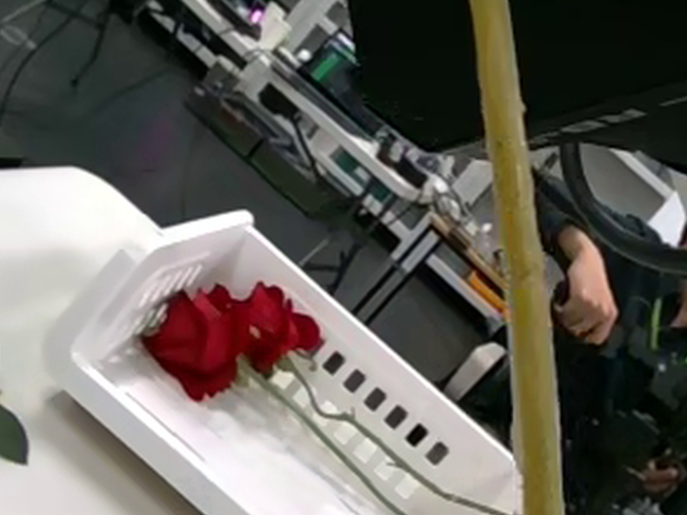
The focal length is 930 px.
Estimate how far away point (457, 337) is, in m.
4.836
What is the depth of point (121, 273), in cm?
61.9
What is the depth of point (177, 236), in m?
0.677
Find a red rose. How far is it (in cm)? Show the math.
Pixel: (201, 342)
Opposite edges: (169, 304), (237, 372)
Size in pixels = √((237 - 169)² + (372 - 304)²) = 96 px
True size ≈ 7.7 cm
Depth = focal length × true size / size in pixels = 930 × 7.7 / 96 = 74.6 cm
